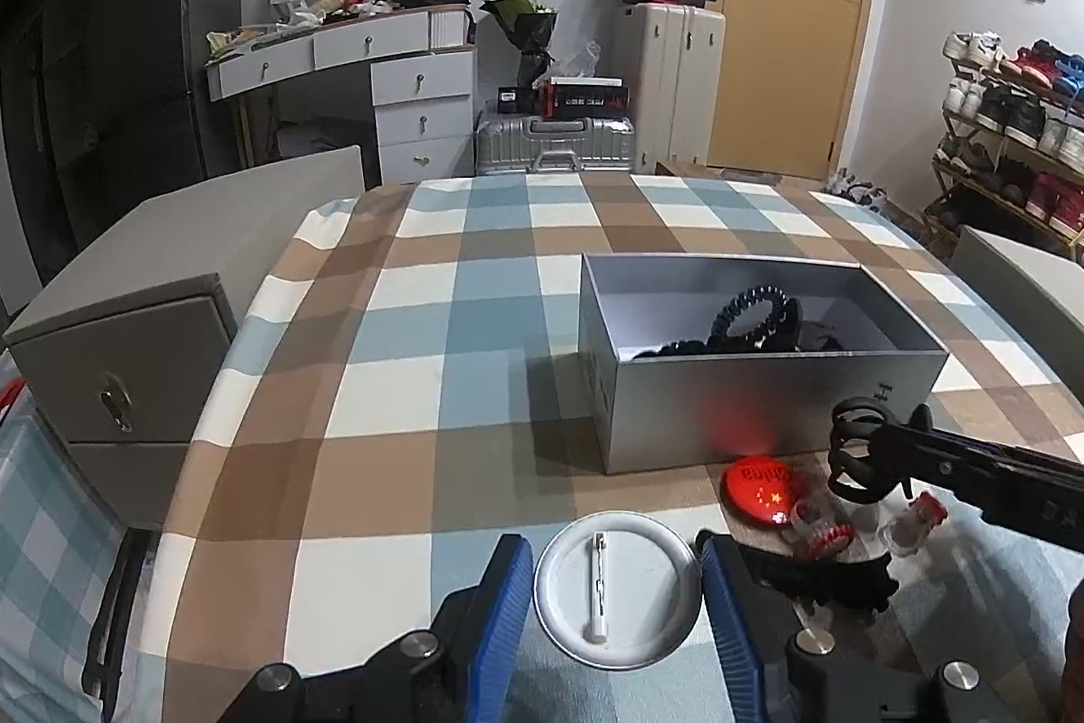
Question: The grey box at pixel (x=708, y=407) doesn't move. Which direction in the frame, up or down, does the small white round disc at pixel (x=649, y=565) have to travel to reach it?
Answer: up

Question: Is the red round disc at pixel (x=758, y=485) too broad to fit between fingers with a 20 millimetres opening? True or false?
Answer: true

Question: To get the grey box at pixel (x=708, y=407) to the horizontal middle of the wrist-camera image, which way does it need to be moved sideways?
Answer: left

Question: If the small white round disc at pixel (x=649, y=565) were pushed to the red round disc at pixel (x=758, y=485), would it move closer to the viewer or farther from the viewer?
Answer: farther

